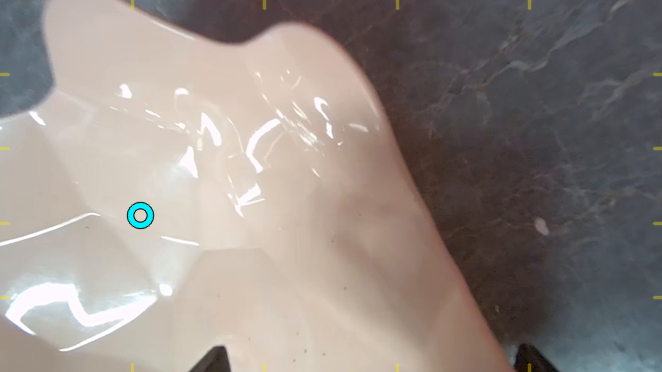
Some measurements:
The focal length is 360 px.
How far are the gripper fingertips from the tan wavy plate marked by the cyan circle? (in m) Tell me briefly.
I estimate 0.132 m.
